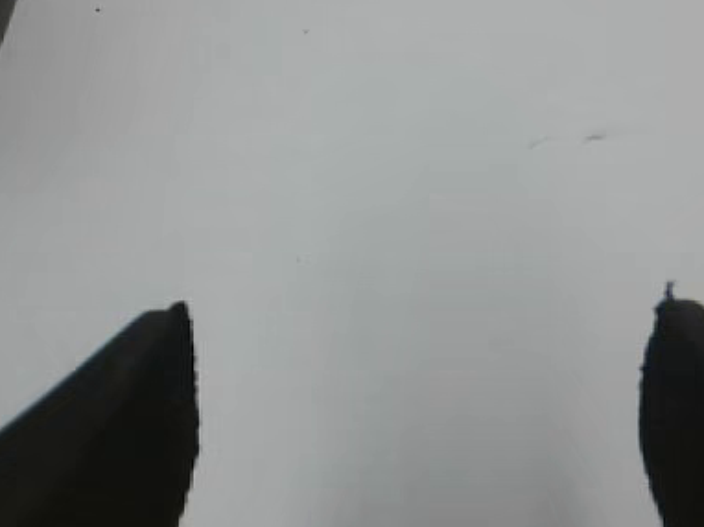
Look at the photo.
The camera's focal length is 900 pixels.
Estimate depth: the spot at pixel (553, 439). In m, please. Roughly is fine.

0.33m

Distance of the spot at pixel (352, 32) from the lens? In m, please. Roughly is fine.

0.43m

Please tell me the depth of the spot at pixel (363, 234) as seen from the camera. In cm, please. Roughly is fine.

37cm

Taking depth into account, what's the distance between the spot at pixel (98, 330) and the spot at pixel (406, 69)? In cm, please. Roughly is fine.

18cm

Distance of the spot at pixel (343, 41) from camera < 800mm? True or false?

true

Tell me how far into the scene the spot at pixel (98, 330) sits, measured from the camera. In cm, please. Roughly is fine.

36cm

